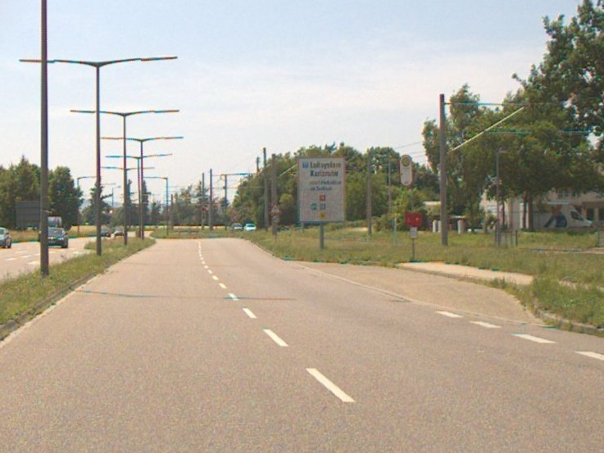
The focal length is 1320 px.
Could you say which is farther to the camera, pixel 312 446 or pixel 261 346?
pixel 261 346

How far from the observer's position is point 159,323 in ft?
72.6

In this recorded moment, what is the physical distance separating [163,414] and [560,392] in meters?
4.33

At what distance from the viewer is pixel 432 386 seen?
13473 millimetres

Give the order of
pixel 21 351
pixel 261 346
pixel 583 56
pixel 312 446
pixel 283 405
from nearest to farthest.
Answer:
pixel 312 446
pixel 283 405
pixel 21 351
pixel 261 346
pixel 583 56

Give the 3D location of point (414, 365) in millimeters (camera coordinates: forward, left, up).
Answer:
(15644, -1292, -1545)

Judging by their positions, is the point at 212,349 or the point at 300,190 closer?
the point at 212,349

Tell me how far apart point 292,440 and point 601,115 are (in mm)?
67463

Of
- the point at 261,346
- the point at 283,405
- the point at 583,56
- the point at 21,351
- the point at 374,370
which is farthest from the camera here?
the point at 583,56

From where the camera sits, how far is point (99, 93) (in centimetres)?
6067

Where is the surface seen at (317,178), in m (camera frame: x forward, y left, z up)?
(68.03, -0.77, 2.36)

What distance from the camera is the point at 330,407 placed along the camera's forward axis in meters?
11.7

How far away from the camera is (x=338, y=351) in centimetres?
1733

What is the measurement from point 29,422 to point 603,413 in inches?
196

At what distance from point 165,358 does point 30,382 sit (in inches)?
123

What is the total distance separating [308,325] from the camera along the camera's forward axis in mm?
22135

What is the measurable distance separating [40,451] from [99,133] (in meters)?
52.4

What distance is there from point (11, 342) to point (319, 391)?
21.2ft

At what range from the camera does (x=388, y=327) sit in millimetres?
22272

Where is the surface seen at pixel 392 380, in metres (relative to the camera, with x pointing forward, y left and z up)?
(14.10, -0.94, -1.54)

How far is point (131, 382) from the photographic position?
13381 mm

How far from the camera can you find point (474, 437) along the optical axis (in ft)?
33.5
